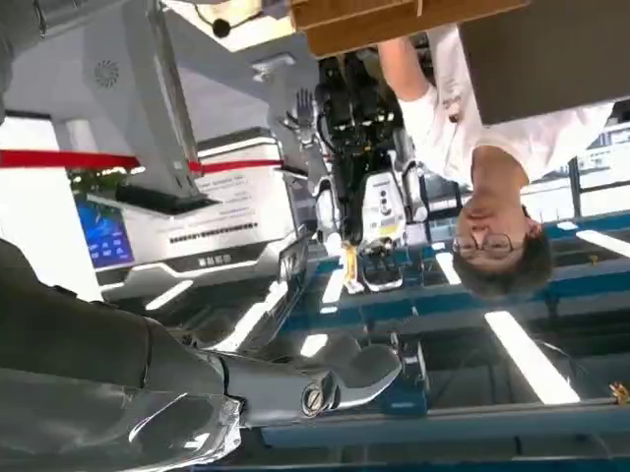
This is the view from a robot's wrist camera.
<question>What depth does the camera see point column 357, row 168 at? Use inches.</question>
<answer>About 90.9 in</answer>
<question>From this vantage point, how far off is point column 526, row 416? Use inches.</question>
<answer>About 97.2 in</answer>
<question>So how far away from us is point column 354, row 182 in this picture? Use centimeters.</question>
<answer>About 228.7 cm</answer>
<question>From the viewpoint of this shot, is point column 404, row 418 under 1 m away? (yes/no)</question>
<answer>No</answer>
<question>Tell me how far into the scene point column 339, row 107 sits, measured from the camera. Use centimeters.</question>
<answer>About 223.8 cm</answer>
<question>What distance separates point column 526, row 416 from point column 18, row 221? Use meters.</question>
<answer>About 3.601 m</answer>
